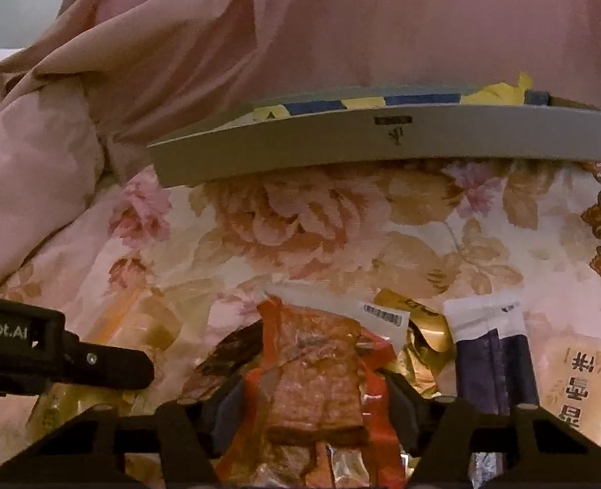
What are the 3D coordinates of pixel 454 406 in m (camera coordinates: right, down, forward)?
(0.038, 0.039, 0.081)

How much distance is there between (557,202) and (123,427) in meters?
0.28

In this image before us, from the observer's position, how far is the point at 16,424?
0.574 feet

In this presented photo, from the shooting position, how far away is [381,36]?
461 mm

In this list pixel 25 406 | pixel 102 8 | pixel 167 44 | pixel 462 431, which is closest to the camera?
pixel 462 431

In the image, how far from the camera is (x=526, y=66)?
0.42 m

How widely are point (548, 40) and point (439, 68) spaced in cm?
18.4

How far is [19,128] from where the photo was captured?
32.2 cm

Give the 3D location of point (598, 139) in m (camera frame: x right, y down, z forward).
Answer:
(0.198, -0.080, 0.192)

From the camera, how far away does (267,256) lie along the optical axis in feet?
0.95

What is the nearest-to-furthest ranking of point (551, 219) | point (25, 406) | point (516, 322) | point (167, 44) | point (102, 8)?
1. point (516, 322)
2. point (25, 406)
3. point (551, 219)
4. point (167, 44)
5. point (102, 8)

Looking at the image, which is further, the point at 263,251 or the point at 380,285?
the point at 263,251

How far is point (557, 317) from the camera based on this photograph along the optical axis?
189mm

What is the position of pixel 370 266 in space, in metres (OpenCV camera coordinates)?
(0.048, 0.014, 0.259)

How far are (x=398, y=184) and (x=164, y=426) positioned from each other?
0.23m

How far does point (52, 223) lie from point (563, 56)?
705mm

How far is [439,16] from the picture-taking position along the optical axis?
16.53 inches

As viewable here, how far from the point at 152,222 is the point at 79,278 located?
0.10 meters

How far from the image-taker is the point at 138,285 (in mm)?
296

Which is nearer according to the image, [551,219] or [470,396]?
[470,396]

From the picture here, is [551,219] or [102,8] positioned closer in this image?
[551,219]

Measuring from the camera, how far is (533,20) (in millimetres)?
392

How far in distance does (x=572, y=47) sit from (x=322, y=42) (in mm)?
380
